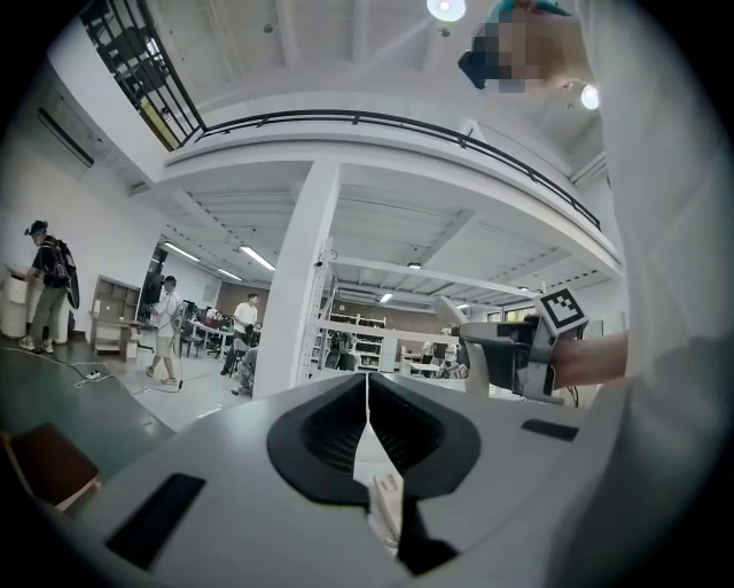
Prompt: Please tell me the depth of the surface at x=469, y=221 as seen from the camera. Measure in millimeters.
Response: approx. 1704mm

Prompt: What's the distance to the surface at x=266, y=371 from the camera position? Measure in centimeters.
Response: approx. 83.9cm

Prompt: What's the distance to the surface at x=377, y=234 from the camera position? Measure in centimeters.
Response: approx. 264.4cm

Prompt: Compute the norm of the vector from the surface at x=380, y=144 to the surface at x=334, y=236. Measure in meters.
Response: approx. 1.762m

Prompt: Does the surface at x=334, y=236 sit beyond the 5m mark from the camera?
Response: no

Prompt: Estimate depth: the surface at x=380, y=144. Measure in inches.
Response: approx. 48.2in

